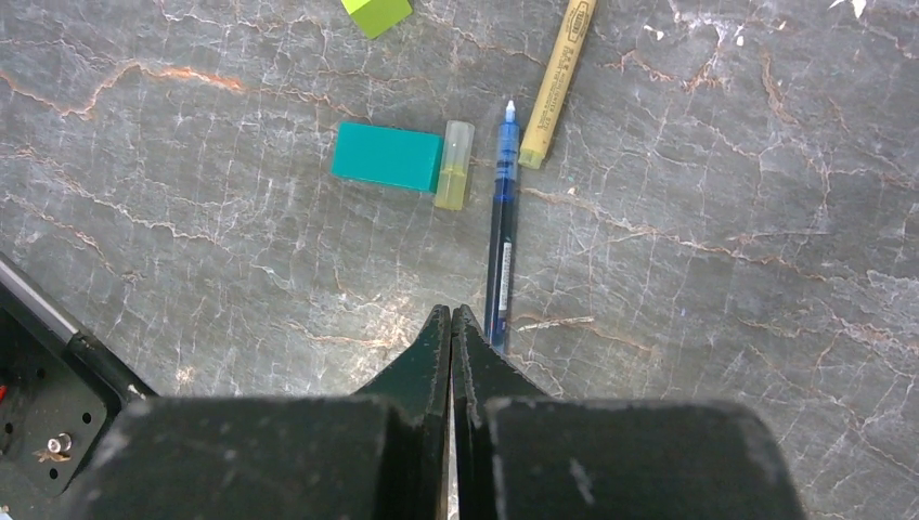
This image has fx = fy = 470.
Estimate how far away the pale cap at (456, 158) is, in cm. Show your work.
Actual span ≈ 3.9 cm
Endpoints: (448, 209), (462, 122)
Span in the image = √((462 − 448)² + (209 − 122)²) = 88 px
Depth = focal length × actual span ÷ span in the image = 470 × 3.9 ÷ 88 = 20.8 cm
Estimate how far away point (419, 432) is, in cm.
4.5
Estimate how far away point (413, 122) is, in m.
0.222
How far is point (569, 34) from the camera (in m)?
0.196
